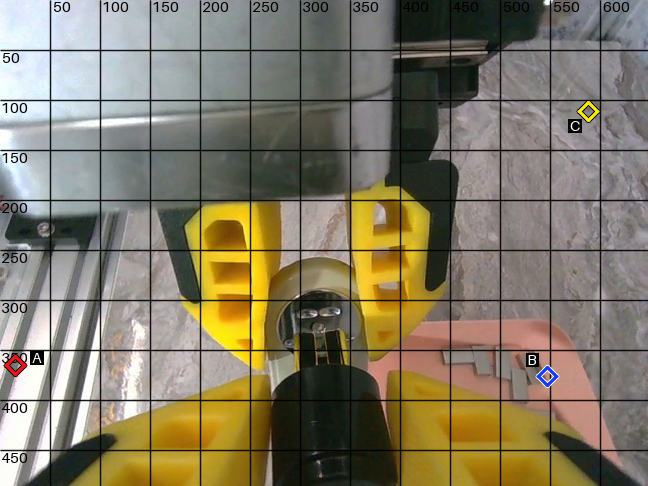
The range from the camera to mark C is 529 mm.
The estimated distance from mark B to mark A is 425 mm.
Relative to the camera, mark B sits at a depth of 325 mm.
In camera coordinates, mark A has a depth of 304 mm.
